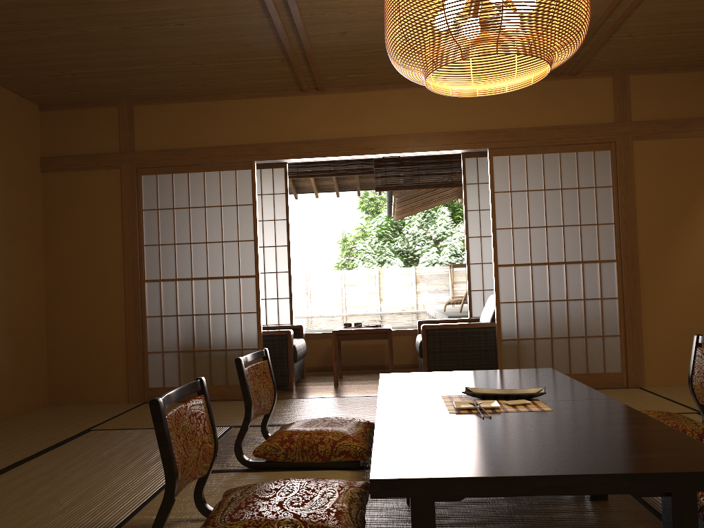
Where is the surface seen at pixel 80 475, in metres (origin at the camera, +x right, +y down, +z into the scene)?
(-1.34, 0.98, 3.00)

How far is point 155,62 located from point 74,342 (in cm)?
237

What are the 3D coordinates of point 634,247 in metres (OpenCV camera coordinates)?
(2.21, -0.22, 4.78)

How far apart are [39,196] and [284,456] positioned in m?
3.45

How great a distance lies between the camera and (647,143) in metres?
4.80

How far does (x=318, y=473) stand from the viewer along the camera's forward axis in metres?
2.87

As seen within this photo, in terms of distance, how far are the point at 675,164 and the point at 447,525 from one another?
3.83 metres

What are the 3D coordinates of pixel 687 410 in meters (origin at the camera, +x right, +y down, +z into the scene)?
(2.15, 0.86, 3.90)

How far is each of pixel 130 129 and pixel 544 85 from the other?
338 centimetres

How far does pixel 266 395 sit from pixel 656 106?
378cm

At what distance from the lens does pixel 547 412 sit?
2.33 meters

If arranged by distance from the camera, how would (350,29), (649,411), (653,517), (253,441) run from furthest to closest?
(350,29) > (253,441) > (649,411) > (653,517)

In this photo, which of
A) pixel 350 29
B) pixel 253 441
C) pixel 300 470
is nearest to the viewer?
pixel 300 470

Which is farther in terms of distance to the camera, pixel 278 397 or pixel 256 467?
pixel 278 397

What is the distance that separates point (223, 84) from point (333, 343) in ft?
7.77

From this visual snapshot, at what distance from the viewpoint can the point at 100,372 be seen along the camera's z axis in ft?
16.5

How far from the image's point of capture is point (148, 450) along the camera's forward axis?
343 cm

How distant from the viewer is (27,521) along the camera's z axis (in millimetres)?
2399

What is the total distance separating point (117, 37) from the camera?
151 inches

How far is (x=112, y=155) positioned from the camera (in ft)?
16.5

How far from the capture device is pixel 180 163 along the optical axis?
5.01 meters

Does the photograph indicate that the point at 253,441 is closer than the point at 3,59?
Yes
